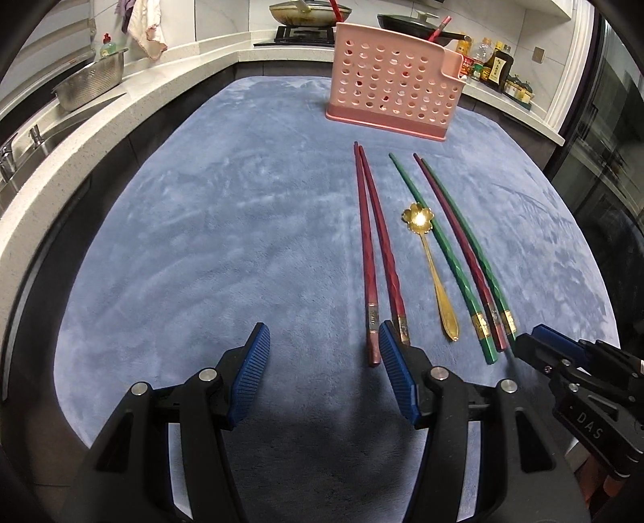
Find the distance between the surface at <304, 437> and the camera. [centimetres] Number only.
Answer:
11.1
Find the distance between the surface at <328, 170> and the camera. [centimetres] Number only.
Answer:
23.6
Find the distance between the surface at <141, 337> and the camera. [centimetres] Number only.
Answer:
13.0
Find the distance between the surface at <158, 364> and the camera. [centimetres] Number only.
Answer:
12.2
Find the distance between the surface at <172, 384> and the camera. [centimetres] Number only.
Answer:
11.7
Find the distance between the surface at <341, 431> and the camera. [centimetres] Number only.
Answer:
11.4
